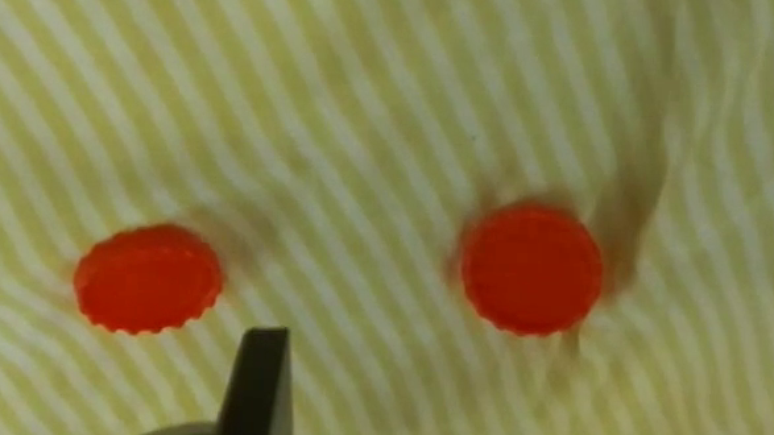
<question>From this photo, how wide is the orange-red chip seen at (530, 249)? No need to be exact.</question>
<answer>0.03 meters</answer>
